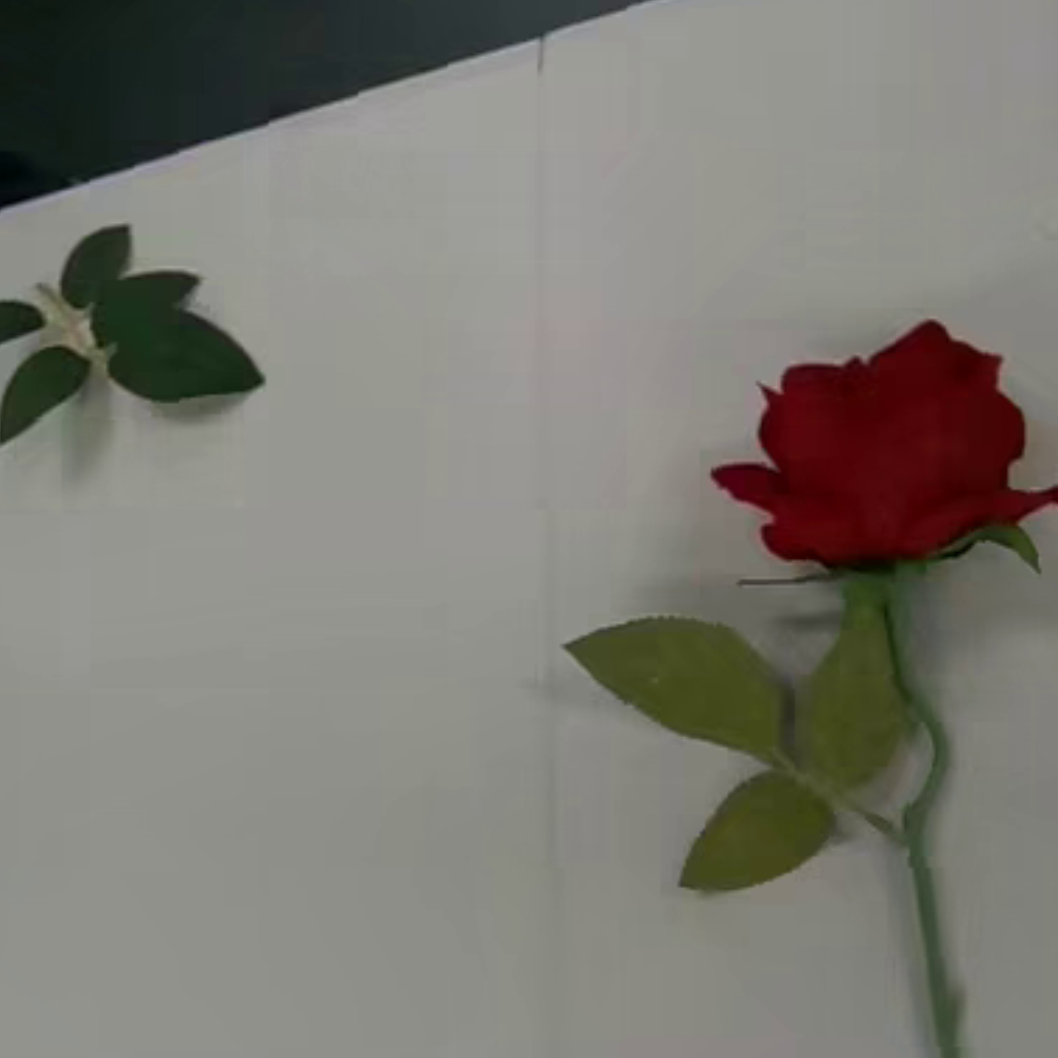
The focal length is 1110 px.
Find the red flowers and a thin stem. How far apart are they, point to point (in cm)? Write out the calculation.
Red flowers: pixel (885, 452), depth ≈ 30.2 cm
Thin stem: pixel (936, 969), depth ≈ 33.6 cm
Gap across the image ≈ 15.5 cm
Depth gap = 33.6 - 30.2 = 3.4 cm
Straight-line distance = sqrt(gap across the image^2 + depth gap^2) = sqrt(15.5^2 + 3.4^2) = 15.9 cm
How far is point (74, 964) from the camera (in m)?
0.494
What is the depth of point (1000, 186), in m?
0.345
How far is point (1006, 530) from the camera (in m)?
0.304
